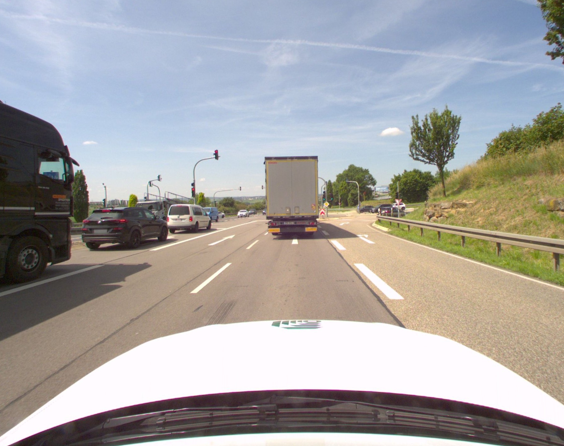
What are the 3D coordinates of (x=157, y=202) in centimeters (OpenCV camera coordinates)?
(-1323, -219, 3286)

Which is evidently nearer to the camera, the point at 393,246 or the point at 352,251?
the point at 352,251

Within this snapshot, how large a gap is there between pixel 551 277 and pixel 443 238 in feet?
26.4

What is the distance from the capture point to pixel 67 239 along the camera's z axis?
7841 mm

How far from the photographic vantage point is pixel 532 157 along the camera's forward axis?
13.6m

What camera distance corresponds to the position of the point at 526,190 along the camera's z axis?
12372mm

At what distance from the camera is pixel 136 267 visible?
840 centimetres

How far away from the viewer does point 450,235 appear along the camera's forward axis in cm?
1354

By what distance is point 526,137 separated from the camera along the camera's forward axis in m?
14.6

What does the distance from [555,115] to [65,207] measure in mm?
19700

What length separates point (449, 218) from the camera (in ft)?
53.4

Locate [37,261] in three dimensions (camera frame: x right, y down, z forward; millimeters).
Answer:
(-5507, 836, 7122)

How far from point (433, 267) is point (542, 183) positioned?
8.49m

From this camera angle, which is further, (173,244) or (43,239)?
(173,244)

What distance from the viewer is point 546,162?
12634mm

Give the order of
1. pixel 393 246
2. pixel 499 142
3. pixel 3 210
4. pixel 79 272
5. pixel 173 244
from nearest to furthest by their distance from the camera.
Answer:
pixel 3 210
pixel 79 272
pixel 393 246
pixel 173 244
pixel 499 142

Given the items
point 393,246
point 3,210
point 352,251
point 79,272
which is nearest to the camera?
point 3,210

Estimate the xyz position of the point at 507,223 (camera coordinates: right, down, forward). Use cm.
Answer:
(862, 3, 1133)

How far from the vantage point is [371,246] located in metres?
11.8

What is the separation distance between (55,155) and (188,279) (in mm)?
4334

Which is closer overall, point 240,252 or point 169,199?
point 240,252

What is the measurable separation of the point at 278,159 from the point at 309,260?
6795 millimetres

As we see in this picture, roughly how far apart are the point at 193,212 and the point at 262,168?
24.3 ft
